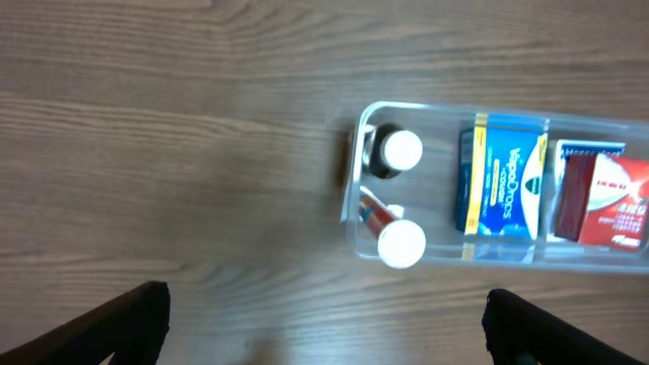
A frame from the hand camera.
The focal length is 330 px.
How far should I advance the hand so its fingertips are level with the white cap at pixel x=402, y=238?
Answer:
12 centimetres forward.
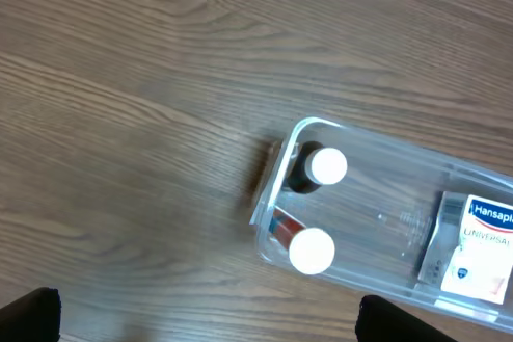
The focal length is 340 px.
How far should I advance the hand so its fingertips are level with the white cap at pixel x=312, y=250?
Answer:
13 centimetres forward.
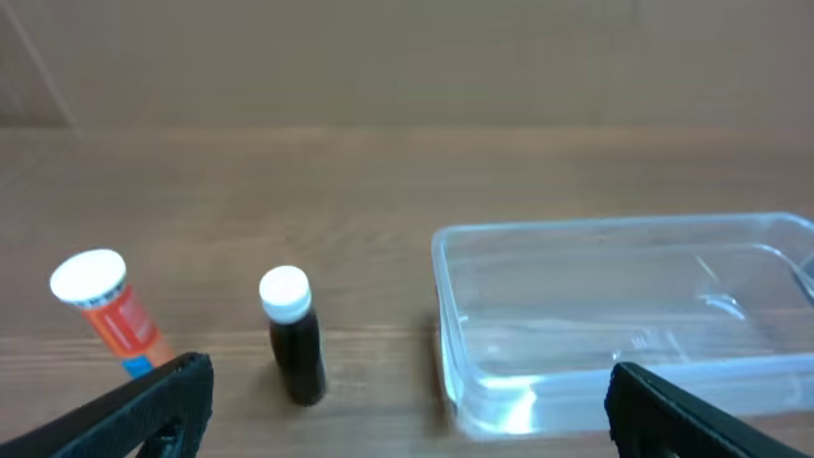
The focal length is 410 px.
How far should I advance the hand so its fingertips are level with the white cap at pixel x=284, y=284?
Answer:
15 centimetres forward.
